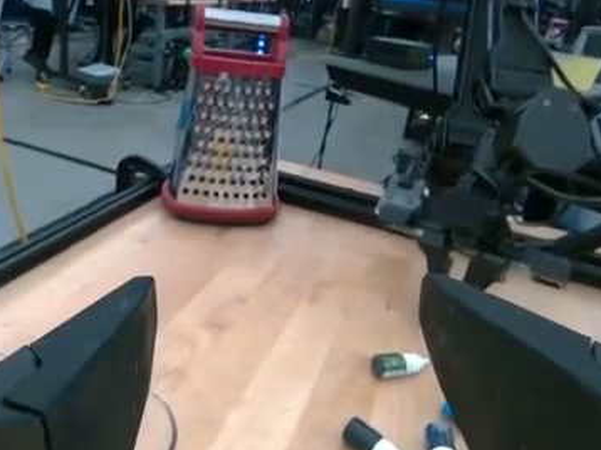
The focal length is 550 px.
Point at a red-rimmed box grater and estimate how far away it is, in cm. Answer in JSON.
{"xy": [219, 190], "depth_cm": 67.4}
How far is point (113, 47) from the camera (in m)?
4.716
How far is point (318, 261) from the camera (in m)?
0.634
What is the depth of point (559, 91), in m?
0.458
